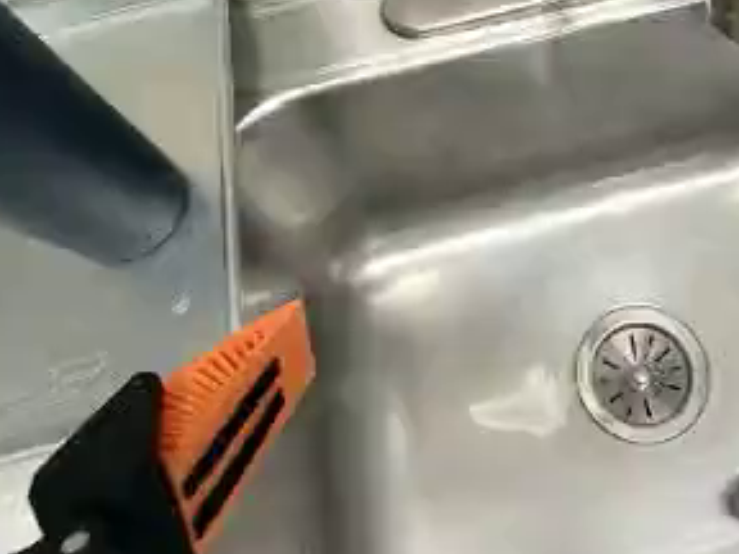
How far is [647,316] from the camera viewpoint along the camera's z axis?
0.517 metres

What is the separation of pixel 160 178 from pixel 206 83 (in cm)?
8.9

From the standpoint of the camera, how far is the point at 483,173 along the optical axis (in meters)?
0.521

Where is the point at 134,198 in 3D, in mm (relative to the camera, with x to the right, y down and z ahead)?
(-122, -46, 378)

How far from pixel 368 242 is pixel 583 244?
0.639 feet

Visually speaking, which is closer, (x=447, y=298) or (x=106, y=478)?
(x=106, y=478)

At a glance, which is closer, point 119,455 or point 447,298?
point 119,455

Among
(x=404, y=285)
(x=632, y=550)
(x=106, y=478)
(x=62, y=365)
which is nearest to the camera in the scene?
(x=106, y=478)

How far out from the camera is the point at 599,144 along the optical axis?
49.9 cm

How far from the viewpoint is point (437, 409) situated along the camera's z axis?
1.797 feet

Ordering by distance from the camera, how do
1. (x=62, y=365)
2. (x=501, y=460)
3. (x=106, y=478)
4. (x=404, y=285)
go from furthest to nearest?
(x=404, y=285) > (x=501, y=460) > (x=62, y=365) > (x=106, y=478)

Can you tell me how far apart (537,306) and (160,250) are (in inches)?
11.86

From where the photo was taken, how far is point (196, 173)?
42.0 centimetres

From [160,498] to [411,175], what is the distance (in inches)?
15.82

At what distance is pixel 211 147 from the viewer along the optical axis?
1.387 ft

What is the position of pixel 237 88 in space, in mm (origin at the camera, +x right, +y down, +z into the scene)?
(-88, -129, 443)

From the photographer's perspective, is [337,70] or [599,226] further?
[599,226]

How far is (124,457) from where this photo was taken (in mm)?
140

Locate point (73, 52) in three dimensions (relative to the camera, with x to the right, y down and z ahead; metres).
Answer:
(-0.211, -0.168, 0.503)

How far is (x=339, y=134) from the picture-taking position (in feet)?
1.520

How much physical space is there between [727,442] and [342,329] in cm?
32.8

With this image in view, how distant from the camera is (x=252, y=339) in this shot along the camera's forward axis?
6.78 inches

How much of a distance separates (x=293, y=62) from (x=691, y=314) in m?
0.385
